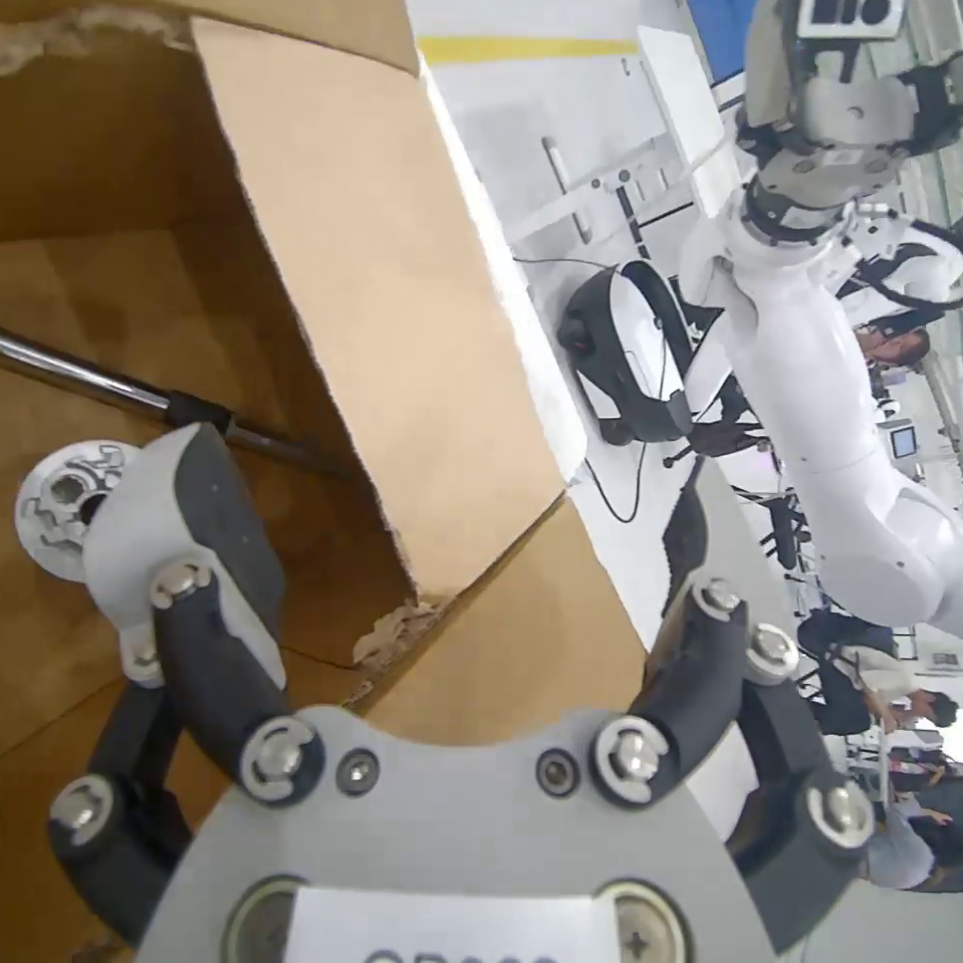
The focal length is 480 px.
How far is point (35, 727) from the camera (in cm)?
20.1
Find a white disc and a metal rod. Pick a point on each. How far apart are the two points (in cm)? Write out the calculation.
White disc: at (57, 499), depth ~ 19.9 cm
Metal rod: at (41, 361), depth ~ 21.9 cm
Offset in the image plane ~ 6.9 cm
Depth offset = 21.9 - 19.9 = 2.0 cm
Straight-line distance = sqrt(offset in the image plane**2 + depth offset**2) = sqrt(6.9**2 + 2.0**2) = 7.2 cm
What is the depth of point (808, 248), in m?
0.31
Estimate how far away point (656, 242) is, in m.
2.71
